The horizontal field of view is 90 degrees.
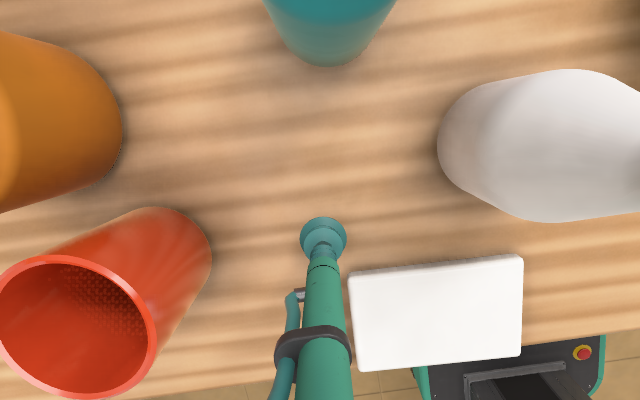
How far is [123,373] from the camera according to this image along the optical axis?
0.530 feet

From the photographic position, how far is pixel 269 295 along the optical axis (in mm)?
234

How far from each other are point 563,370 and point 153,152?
3.562ft

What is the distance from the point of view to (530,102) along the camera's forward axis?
0.129 metres

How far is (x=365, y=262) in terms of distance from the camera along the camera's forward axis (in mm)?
227

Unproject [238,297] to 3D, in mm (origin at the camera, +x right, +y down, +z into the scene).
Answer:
(-60, 72, 235)

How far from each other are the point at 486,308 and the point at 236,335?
18.2 centimetres

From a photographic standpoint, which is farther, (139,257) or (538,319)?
(538,319)

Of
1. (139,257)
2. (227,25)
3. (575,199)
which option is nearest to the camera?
(575,199)

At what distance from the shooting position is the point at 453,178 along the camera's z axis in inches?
7.61

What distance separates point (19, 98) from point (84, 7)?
0.090m

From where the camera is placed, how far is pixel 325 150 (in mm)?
207

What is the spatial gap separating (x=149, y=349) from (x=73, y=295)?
79 millimetres

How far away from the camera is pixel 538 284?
230 mm

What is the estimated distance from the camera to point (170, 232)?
0.617 feet

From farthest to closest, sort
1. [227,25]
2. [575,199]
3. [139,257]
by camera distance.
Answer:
[227,25] > [139,257] > [575,199]

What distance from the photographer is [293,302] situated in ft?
0.481

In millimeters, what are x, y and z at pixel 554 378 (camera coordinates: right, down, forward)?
(601, 457, 820)

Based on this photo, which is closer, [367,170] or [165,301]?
[165,301]

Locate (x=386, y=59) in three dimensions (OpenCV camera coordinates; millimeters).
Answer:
(40, -85, 193)

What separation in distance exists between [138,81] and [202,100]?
40 millimetres

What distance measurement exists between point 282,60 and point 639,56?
0.214m

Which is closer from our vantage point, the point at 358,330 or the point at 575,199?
the point at 575,199
